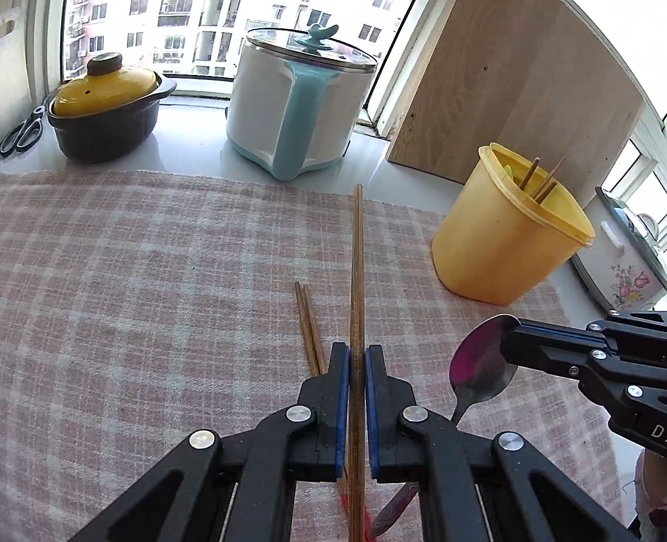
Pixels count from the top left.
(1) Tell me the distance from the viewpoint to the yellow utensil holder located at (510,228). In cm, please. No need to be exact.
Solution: Roughly 23cm
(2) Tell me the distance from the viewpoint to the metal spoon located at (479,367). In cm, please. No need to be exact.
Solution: Roughly 14cm
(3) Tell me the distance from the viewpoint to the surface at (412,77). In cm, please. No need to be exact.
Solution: Roughly 40cm
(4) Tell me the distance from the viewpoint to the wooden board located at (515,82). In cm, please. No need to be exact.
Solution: Roughly 37cm
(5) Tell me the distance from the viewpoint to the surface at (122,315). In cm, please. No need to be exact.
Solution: Roughly 20cm
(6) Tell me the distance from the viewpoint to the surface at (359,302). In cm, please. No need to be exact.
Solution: Roughly 14cm
